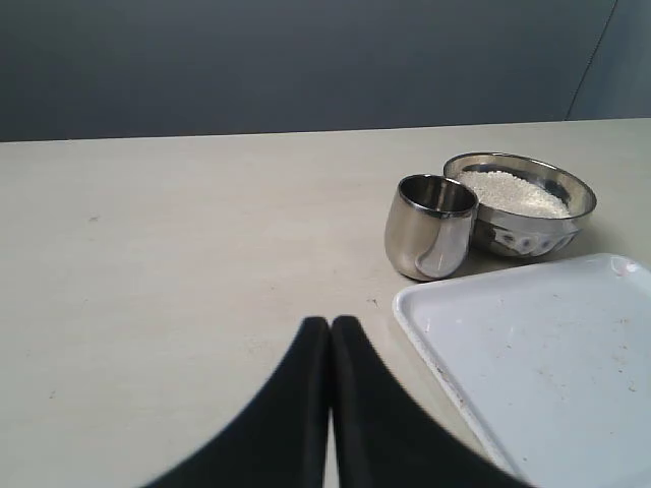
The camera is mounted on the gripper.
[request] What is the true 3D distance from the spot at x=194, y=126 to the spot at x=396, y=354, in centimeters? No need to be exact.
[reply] 68cm
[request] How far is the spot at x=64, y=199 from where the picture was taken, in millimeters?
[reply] 525mm
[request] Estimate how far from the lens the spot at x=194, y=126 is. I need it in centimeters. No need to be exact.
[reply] 93cm
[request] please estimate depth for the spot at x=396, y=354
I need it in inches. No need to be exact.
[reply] 15in
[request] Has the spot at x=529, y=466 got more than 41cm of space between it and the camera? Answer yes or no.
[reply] no
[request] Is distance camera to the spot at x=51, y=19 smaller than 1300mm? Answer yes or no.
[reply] yes
